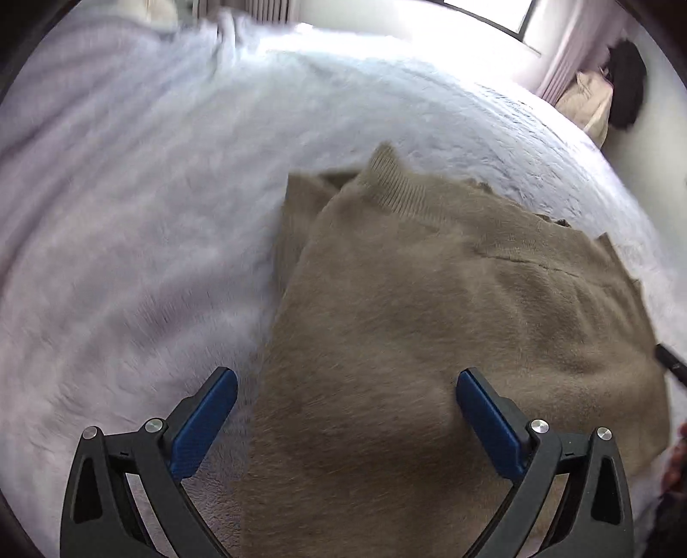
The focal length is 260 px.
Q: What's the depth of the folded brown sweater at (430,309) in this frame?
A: 0.127 metres.
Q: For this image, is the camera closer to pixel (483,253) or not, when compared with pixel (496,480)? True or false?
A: False.
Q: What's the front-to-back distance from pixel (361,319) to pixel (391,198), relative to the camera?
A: 0.049 metres.
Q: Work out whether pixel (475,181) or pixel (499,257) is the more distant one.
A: Pixel (475,181).
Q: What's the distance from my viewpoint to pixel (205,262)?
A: 0.149 metres.
